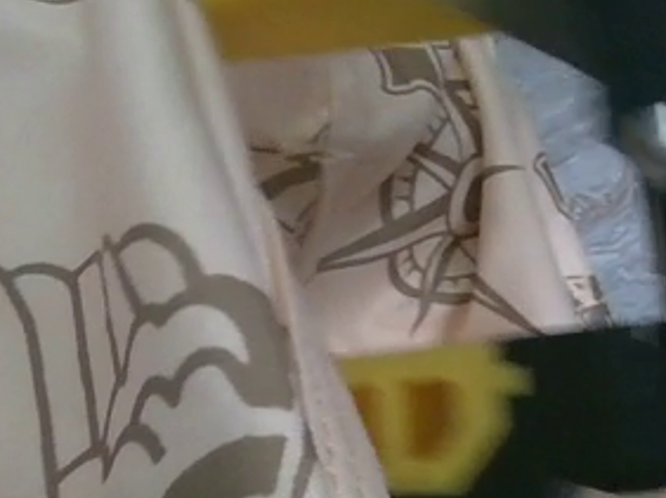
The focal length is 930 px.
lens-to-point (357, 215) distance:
260 mm.
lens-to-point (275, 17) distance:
160 mm.
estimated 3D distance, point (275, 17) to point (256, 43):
9 mm.
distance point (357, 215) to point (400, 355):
138 mm.
